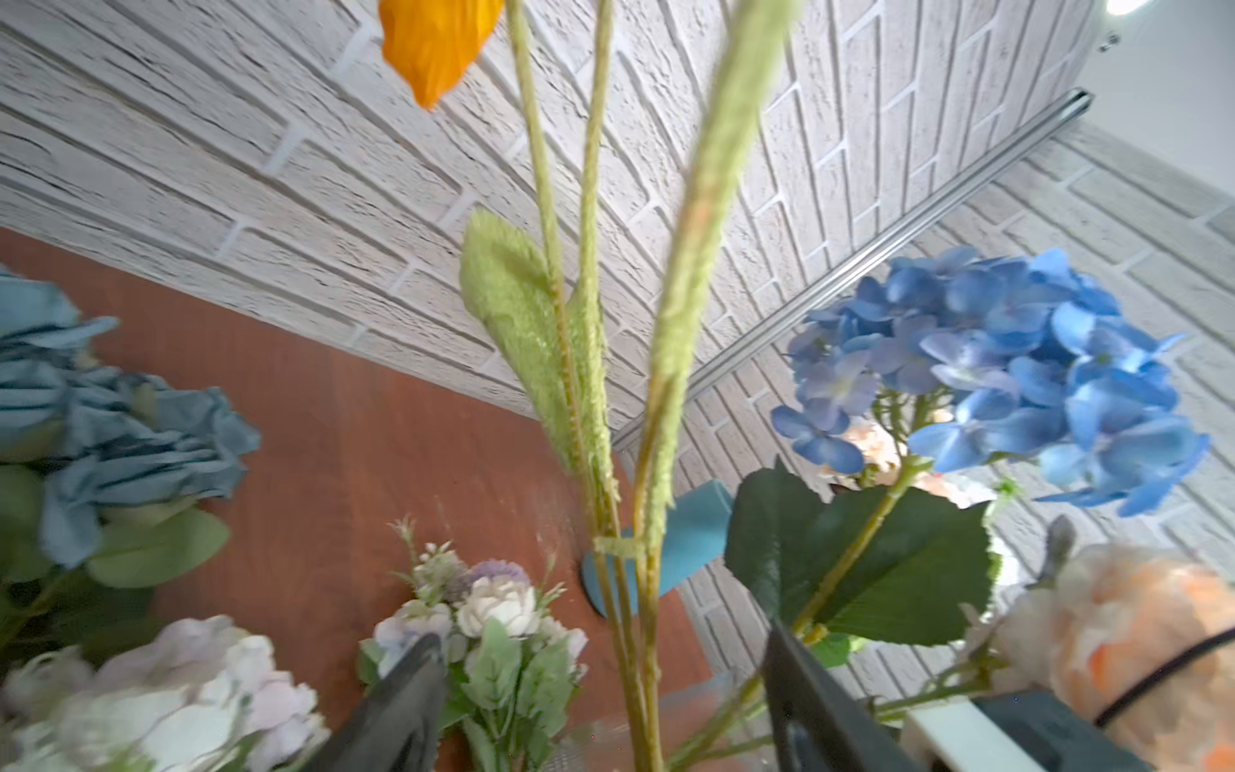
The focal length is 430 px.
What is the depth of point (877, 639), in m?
0.26
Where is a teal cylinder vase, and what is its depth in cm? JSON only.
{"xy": [701, 513], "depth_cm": 52.3}
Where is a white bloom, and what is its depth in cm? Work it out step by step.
Location: (503, 599)
Opposite edges: (460, 607), (536, 606)
Apparent size = sqrt((536 - 460)^2 + (607 - 606)^2) = 76 px
Physical size ≈ 5.4 cm
Distance = focal length * physical size / apparent size = 430 * 5.4 / 76 = 30.6 cm
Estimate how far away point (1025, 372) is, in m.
0.18
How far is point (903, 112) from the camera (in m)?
0.57
